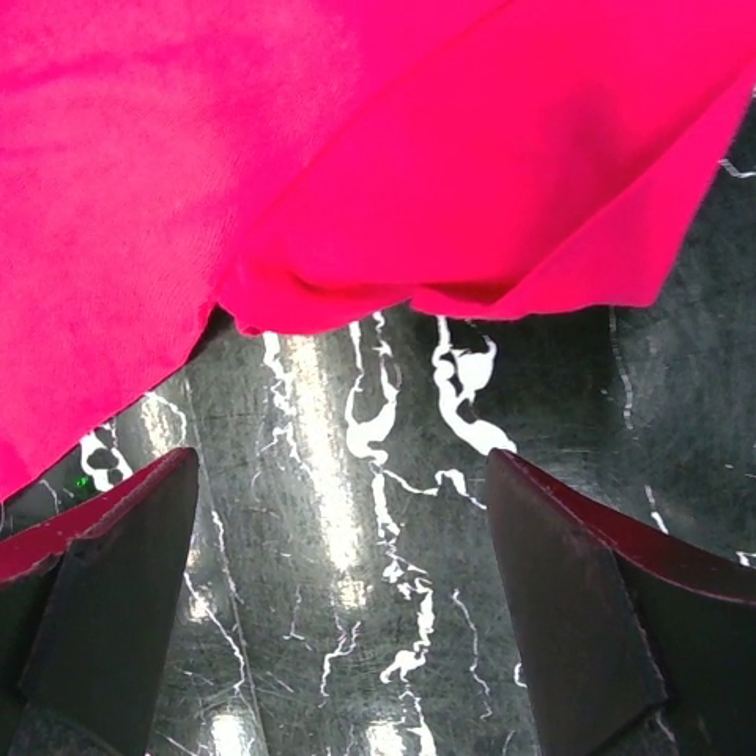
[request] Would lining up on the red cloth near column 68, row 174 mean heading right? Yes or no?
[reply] no
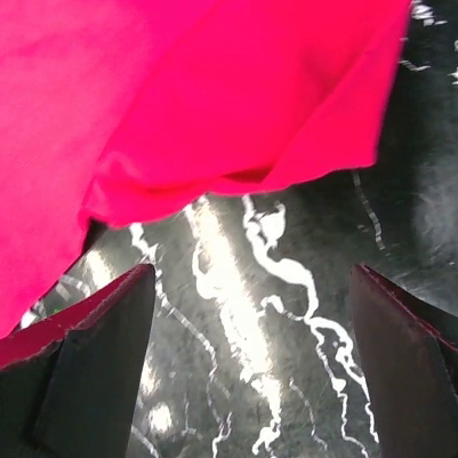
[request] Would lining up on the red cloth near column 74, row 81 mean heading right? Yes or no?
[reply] no
